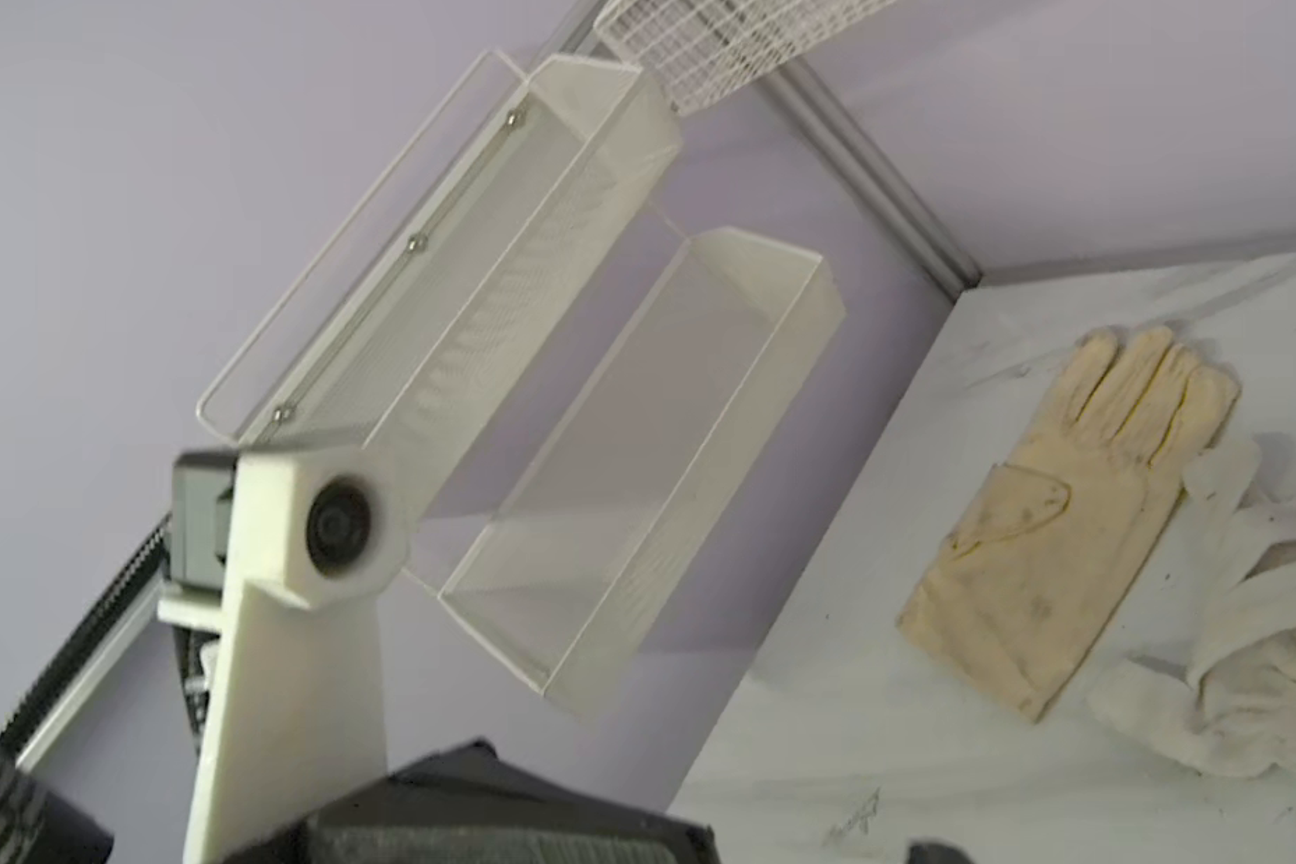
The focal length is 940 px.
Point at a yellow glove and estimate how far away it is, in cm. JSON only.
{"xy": [1058, 531], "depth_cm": 58.0}
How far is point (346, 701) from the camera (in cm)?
21.7
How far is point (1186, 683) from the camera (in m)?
0.445
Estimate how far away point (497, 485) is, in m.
0.699
